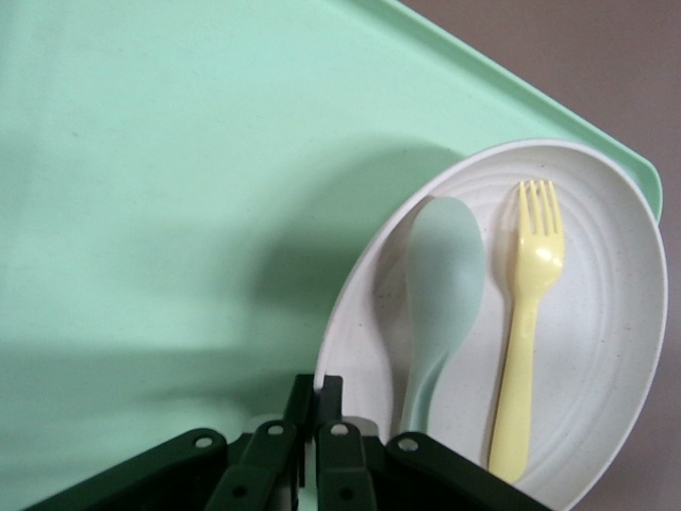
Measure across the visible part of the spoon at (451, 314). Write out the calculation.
Actual size: about 2.5 cm
Endpoints: (410, 313), (475, 315)
Size in the image = sqrt((475 - 410)^2 + (315 - 313)^2) = 65 px
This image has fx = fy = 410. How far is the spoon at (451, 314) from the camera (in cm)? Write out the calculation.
Depth = focal length * actual size / size in the image = 410 * 2.5 / 65 = 15.8 cm
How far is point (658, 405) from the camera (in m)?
0.34
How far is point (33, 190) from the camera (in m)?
0.14
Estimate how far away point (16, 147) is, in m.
0.13
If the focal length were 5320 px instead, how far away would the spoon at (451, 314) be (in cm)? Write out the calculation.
Depth = focal length * actual size / size in the image = 5320 * 2.5 / 65 = 204.6 cm
